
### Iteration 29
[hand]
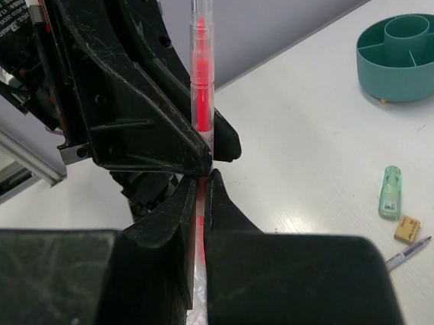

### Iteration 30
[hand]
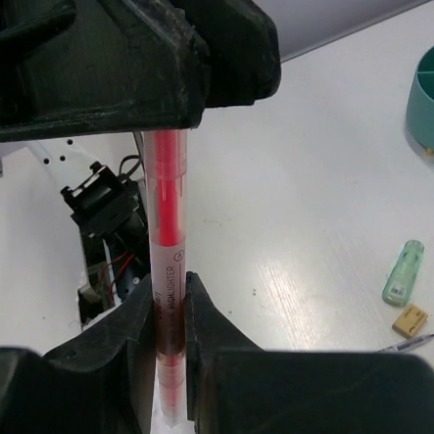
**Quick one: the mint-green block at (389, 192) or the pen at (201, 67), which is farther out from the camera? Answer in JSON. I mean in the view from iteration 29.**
{"estimate": "mint-green block"}

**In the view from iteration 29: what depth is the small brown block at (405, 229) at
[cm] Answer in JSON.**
{"estimate_cm": 39.2}

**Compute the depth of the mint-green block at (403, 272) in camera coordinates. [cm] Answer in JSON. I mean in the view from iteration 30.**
{"estimate_cm": 44.7}

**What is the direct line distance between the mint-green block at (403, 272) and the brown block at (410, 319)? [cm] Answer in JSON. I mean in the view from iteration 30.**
{"estimate_cm": 5.5}

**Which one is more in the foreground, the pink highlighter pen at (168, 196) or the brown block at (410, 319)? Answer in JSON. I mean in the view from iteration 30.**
{"estimate": "pink highlighter pen"}

